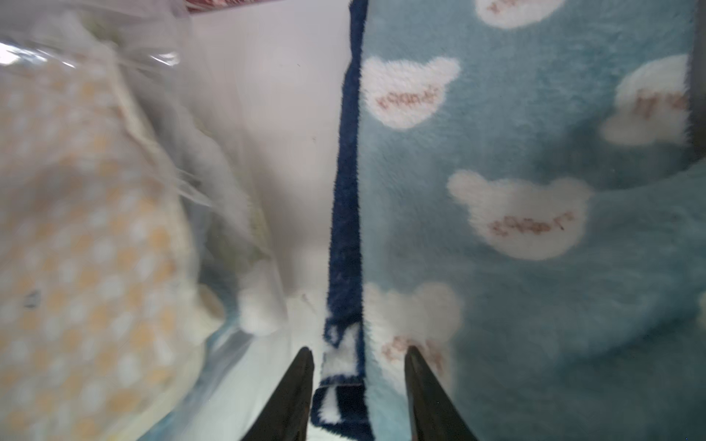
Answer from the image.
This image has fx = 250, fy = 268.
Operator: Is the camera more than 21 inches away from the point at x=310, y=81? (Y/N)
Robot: N
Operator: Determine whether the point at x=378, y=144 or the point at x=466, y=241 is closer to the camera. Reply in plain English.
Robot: That's the point at x=466, y=241.
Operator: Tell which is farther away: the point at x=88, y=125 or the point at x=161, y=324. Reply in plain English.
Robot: The point at x=88, y=125 is more distant.
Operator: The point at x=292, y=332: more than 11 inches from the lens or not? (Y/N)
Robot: N
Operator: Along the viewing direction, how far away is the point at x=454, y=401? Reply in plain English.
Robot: It's 4.1 inches away.
